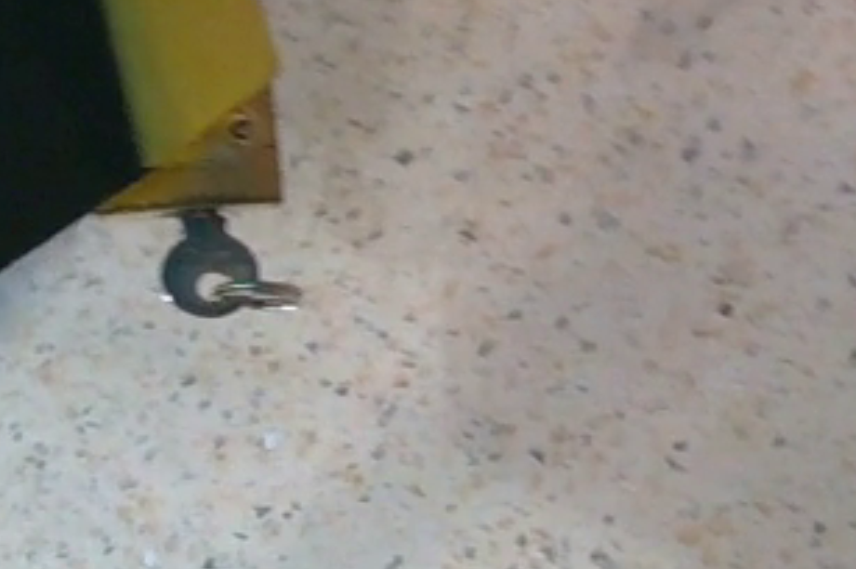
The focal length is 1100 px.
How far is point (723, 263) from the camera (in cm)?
17.3
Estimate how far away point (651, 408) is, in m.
0.174
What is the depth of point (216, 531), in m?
0.221
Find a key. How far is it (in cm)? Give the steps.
Position in the image: (204, 271)
Edges: (187, 313), (249, 249)
Apparent size = sqrt((249 - 187)^2 + (313 - 249)^2) = 89 px
True size ≈ 1.5 cm
Distance = focal length * true size / apparent size = 1100 * 1.5 / 89 = 18.5 cm
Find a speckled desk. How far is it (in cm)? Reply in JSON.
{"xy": [773, 403], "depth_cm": 16.3}
